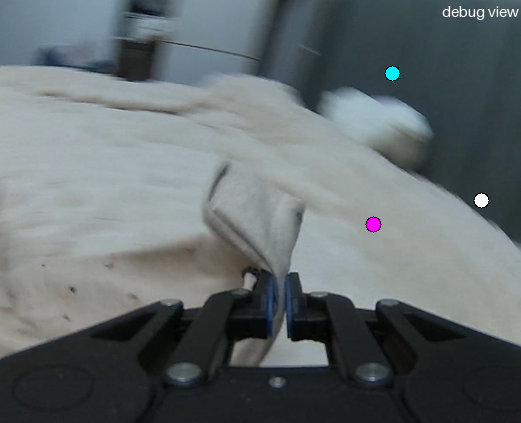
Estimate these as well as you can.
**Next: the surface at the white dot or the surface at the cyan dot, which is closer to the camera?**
The surface at the white dot

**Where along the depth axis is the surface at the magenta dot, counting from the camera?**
Around 52 cm

